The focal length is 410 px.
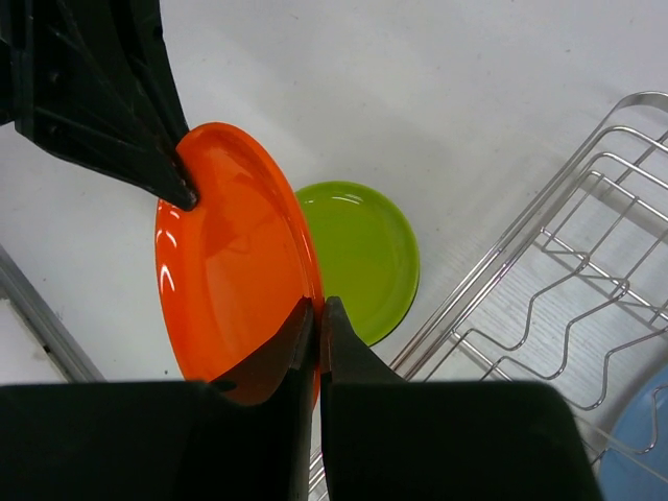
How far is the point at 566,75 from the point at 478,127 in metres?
0.088

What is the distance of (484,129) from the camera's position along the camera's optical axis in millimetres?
373

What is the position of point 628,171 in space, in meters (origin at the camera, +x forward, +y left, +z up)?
(0.335, -0.241, 0.067)

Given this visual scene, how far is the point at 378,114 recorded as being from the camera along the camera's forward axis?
0.402 meters

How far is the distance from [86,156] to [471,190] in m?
0.294

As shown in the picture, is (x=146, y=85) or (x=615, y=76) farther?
(x=615, y=76)

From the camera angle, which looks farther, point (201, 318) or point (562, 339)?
point (562, 339)

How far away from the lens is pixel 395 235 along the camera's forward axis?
35.4 cm

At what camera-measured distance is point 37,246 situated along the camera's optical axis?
471mm

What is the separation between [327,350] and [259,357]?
0.61 inches

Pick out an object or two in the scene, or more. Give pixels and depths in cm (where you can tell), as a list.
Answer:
- silver wire rack (569,261)
- orange plate (224,277): 21.2 cm

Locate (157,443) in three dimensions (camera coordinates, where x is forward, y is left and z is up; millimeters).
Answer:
(31, 13, -14)

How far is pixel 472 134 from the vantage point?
0.375 meters

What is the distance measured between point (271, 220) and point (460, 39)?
325 millimetres

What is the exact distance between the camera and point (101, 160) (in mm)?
205

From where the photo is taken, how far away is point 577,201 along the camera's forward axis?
34.3 cm

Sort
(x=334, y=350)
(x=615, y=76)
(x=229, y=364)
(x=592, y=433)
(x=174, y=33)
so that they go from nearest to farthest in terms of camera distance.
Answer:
1. (x=334, y=350)
2. (x=229, y=364)
3. (x=592, y=433)
4. (x=615, y=76)
5. (x=174, y=33)

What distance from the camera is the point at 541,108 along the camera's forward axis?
36.5 cm
